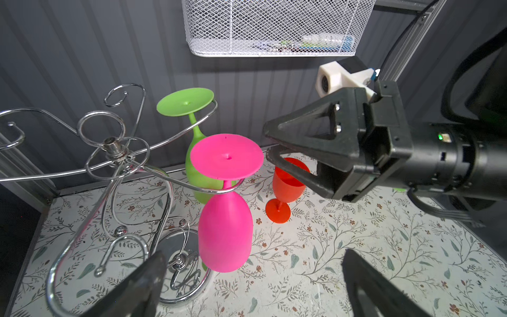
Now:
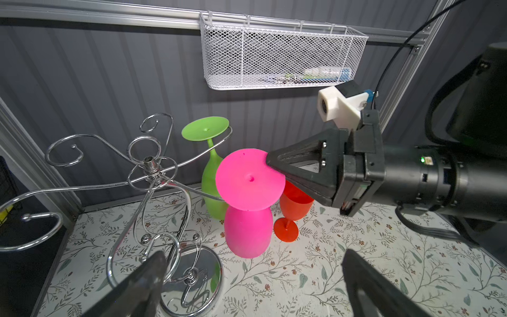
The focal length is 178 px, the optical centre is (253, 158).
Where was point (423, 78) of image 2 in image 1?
[426, 51]
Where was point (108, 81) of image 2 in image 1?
[66, 42]
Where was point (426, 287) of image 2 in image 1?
[411, 263]
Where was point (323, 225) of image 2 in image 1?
[315, 206]
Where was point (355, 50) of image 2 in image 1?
[361, 16]
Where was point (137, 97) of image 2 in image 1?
[106, 63]
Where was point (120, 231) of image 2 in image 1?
[101, 215]
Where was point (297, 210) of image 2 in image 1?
[289, 192]
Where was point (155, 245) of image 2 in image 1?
[140, 230]
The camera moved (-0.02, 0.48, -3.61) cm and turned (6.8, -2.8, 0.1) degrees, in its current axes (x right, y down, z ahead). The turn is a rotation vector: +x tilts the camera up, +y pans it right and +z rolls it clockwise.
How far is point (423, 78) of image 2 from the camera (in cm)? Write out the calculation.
Match in image 1: (426, 51)
Lens distortion: small, but non-square pixels can throw off triangulation
Estimated depth ≈ 65.8 cm
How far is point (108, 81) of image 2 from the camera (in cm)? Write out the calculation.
Match in image 1: (66, 42)
Lens distortion: small, but non-square pixels can throw off triangulation
Estimated depth ≈ 40.7 cm
